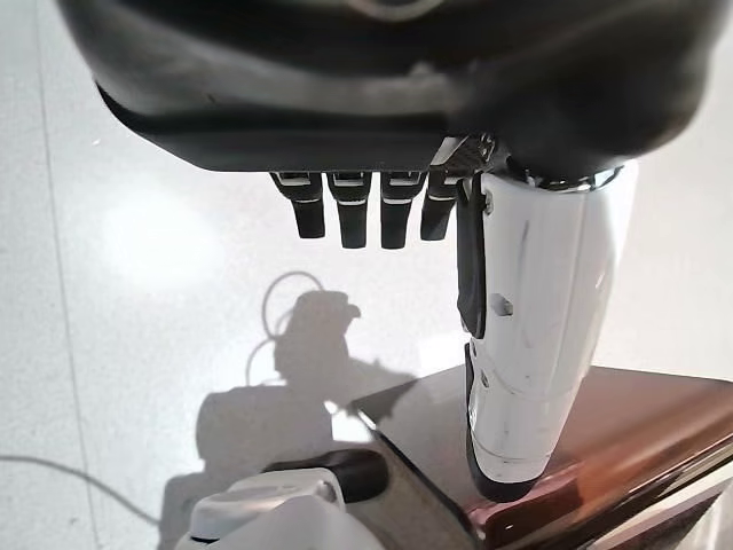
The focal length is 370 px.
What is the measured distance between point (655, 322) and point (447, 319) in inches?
16.09

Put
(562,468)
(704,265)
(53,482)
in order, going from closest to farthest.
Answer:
1. (562,468)
2. (53,482)
3. (704,265)

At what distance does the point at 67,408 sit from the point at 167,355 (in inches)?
5.18

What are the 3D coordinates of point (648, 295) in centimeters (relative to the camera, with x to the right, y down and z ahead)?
(51.2, 4.6, 70.2)

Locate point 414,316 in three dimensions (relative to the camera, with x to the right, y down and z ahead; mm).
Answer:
(61, 75, 602)

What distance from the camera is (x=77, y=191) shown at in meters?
0.55

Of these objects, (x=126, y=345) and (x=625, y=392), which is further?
(x=126, y=345)

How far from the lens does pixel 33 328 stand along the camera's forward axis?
497 millimetres

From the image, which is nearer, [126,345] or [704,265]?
[126,345]

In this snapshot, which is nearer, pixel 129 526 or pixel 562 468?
pixel 562 468

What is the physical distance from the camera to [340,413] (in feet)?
1.79

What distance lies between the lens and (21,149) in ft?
1.80

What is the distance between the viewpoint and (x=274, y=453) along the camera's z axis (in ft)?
1.69

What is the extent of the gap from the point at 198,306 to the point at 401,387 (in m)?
0.32

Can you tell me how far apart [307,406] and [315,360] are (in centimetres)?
6.4

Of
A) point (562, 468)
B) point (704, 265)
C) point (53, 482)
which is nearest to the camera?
point (562, 468)

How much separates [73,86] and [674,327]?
111.2 cm

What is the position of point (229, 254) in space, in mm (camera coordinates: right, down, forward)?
(-224, -24, 570)

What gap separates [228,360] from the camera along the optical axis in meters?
0.53

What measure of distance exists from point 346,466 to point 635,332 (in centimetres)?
56.0

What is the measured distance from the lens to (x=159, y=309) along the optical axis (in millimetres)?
532

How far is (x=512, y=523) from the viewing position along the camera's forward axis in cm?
20.4

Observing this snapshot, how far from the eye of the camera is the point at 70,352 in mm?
499
